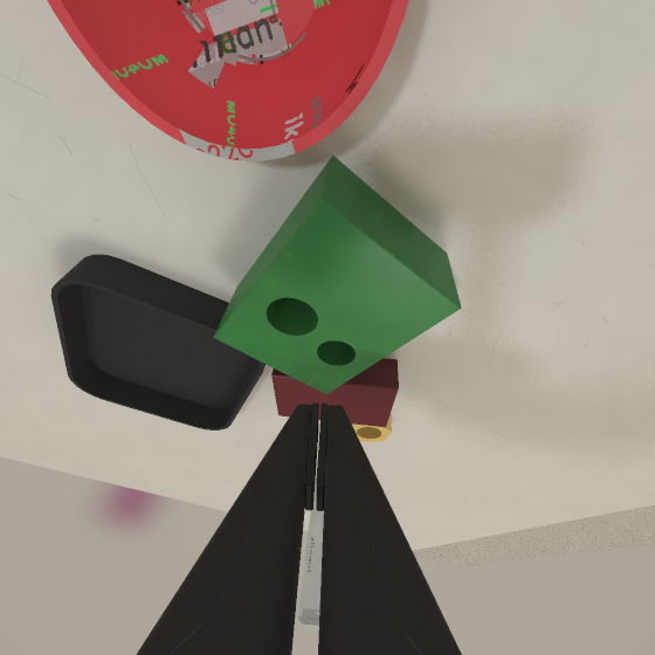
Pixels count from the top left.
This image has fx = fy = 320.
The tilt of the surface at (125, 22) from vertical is 35 deg.
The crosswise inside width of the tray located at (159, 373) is 117 millimetres.
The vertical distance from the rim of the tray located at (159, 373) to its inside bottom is 20 millimetres.
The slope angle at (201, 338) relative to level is 0 deg.
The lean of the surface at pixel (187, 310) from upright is 0 deg.
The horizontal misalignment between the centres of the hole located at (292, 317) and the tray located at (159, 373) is 131 millimetres.
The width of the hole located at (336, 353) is 19 millimetres.
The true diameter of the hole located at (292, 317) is 23 millimetres.
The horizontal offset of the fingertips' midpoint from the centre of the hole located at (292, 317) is 18 millimetres.
